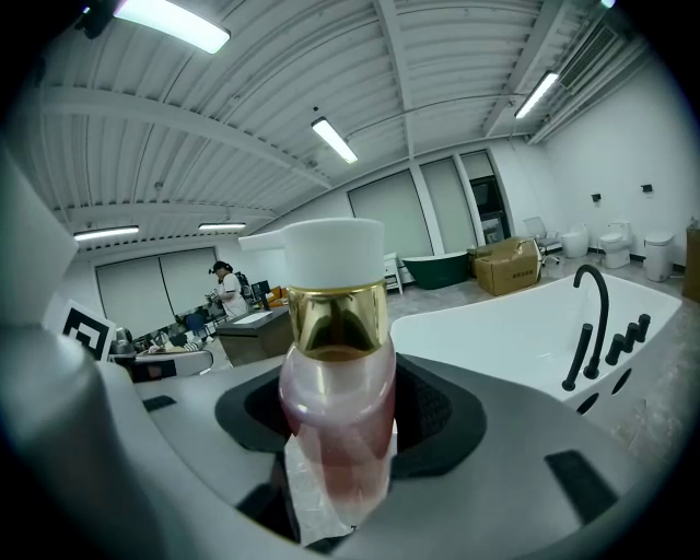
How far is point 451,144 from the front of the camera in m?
2.465

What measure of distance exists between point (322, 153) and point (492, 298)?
3428mm

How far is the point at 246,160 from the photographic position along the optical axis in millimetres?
1895

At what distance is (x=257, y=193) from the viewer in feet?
9.787

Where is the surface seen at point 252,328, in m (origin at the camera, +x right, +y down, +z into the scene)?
(-0.682, 0.339, 1.008)

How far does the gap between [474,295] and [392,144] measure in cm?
300.5

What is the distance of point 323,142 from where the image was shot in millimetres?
2116

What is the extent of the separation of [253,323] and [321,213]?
11.539 feet

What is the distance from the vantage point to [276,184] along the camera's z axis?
2926mm

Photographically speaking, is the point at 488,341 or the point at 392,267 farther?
the point at 392,267

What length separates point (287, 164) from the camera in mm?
2161

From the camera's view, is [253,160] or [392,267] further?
[392,267]

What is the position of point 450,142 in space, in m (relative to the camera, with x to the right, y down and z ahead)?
(1.958, -2.726, 2.461)

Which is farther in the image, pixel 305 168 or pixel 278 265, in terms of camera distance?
pixel 278 265

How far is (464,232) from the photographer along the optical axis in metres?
3.063

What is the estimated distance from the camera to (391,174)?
326.9 centimetres

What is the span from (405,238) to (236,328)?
3455 millimetres

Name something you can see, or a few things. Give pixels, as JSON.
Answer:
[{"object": "bottle", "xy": [337, 417]}]
